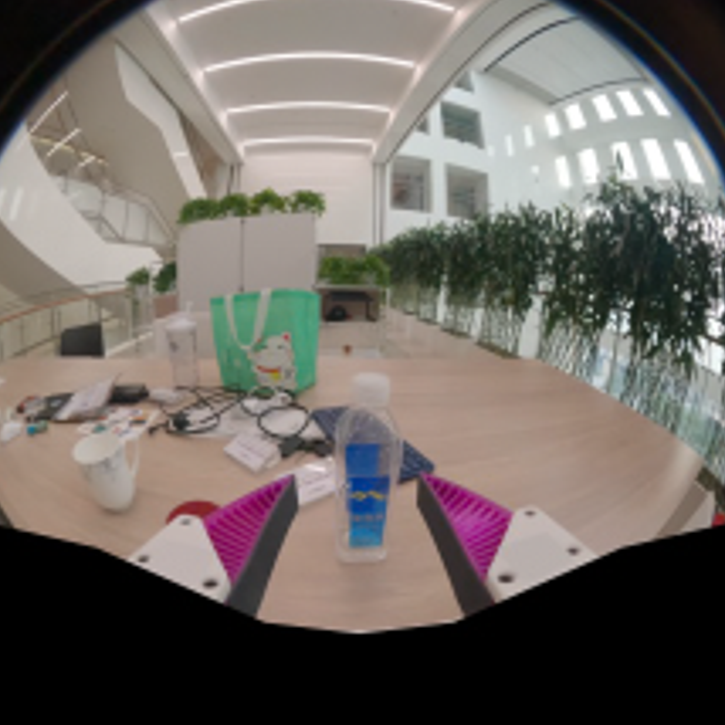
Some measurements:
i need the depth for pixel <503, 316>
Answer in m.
2.851 meters.

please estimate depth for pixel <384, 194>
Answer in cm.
612.9 centimeters.

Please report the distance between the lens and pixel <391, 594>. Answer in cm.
22.6 centimeters.

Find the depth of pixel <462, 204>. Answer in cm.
536.0 centimeters.

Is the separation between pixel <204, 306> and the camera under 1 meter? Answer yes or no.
No.

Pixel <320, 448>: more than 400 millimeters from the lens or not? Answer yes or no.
Yes.

